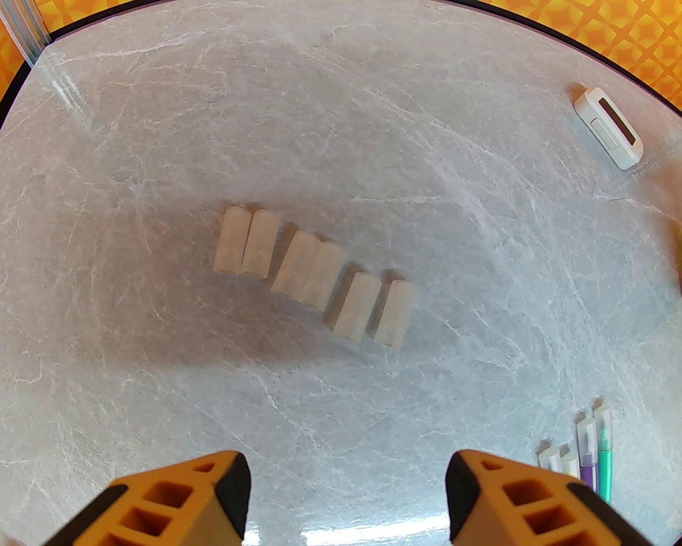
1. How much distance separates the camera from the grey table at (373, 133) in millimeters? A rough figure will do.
226 millimeters.
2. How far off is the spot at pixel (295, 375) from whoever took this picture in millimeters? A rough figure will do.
190 millimeters.
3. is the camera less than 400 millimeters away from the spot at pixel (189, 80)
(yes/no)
Yes.
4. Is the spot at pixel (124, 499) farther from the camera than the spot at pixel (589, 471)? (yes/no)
No.
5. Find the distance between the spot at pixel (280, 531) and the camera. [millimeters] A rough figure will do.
170 millimeters.
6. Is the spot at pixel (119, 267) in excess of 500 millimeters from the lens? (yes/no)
No.
